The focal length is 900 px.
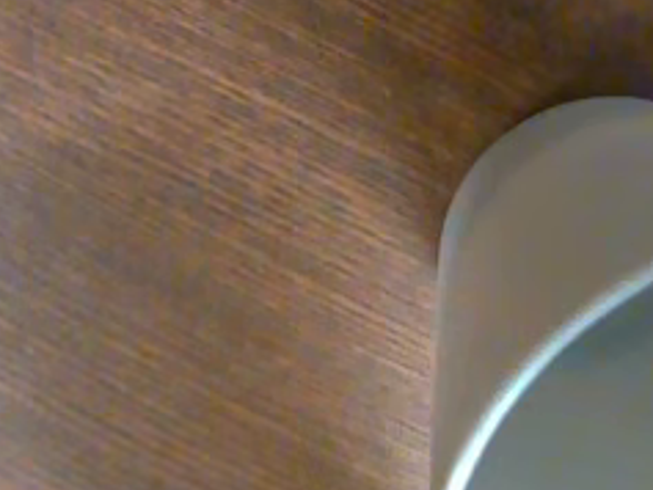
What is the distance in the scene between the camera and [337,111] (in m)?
0.157

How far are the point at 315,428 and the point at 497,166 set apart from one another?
0.219ft

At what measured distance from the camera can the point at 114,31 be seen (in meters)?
0.153

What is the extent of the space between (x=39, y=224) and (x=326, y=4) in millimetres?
66

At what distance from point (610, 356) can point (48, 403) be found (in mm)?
109

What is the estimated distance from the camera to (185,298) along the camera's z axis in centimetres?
17.1

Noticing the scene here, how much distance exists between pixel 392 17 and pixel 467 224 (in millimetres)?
38

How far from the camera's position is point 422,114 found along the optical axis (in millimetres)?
157

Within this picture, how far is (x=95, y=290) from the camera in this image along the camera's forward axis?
171 millimetres

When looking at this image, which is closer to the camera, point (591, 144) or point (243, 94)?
point (591, 144)

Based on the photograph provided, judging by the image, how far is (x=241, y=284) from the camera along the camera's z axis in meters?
0.170

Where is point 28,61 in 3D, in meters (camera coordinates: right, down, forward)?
(-0.050, -0.031, 0.155)

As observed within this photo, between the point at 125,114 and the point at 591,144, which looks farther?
the point at 125,114

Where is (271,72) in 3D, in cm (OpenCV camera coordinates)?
(-0.9, -3.0, 15.5)

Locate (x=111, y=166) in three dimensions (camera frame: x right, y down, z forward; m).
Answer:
(-0.038, -0.014, 0.162)

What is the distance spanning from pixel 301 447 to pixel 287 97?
72 millimetres

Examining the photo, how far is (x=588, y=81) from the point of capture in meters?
0.153

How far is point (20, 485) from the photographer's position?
0.188 metres

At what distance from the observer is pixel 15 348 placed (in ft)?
0.578

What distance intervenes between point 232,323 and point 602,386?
0.070m
